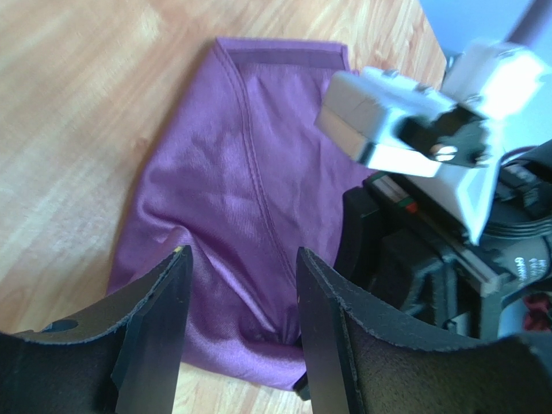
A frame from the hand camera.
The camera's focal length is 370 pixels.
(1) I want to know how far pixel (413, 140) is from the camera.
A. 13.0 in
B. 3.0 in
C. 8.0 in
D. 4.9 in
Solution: D. 4.9 in
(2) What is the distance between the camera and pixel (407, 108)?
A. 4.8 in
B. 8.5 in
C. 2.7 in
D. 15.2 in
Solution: A. 4.8 in
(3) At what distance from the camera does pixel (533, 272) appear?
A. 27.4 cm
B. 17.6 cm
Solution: B. 17.6 cm
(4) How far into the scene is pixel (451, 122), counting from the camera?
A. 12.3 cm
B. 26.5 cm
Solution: A. 12.3 cm
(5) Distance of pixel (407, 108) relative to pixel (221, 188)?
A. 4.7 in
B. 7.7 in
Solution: A. 4.7 in
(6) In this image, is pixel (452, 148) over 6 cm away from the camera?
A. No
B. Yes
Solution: B. Yes
